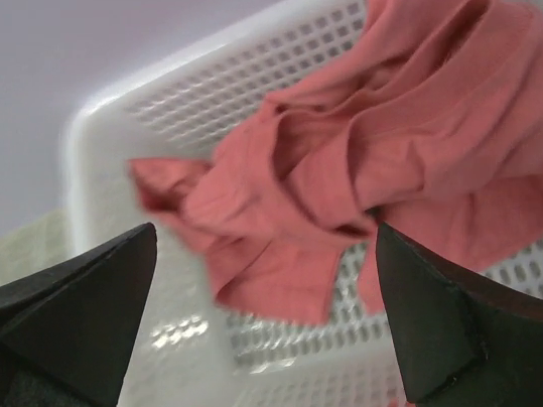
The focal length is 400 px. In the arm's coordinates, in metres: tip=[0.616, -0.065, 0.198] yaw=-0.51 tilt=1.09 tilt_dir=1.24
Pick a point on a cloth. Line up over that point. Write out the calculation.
Cloth: pixel (445, 127)
Going straight down, the gripper lands at: (337, 245)
Gap right in the image: about 0.071 m
Gap up in the image: about 0.057 m
Image right, in the arm's axes = (cos(yaw), sin(yaw)) = (cos(-0.51), sin(-0.51)) = (0.873, -0.488)
Image up, in the arm's axes = (-sin(yaw), cos(yaw)) = (0.488, 0.873)
Move = gap right * image right + gap up * image up = 0.071 * (0.873, -0.488) + 0.057 * (0.488, 0.873) = (0.090, 0.015) m
Goal = tip + move = (0.616, -0.065) + (0.090, 0.015) = (0.706, -0.050) m
Distance to move = sqrt(0.090^2 + 0.015^2) = 0.091 m
Already lined up (within 0.02 m)? 0.091 >= 0.02, so no
